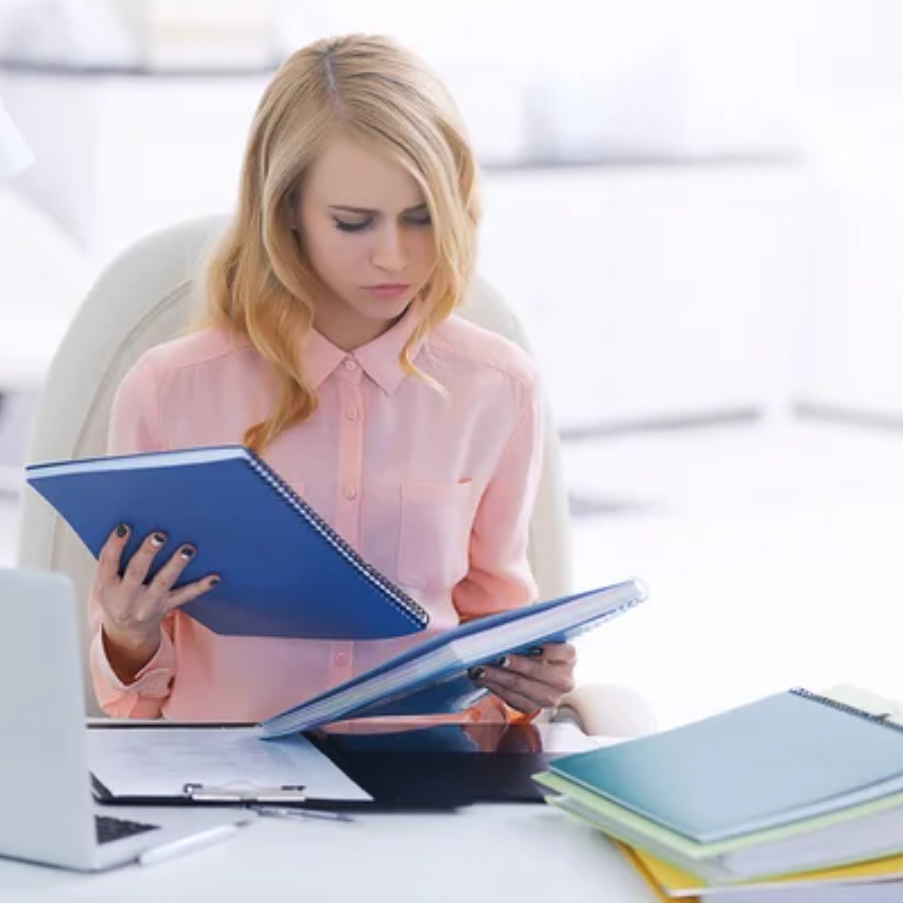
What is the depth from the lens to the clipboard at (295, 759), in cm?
224.7
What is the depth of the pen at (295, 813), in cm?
221.4
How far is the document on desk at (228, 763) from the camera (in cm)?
232.8
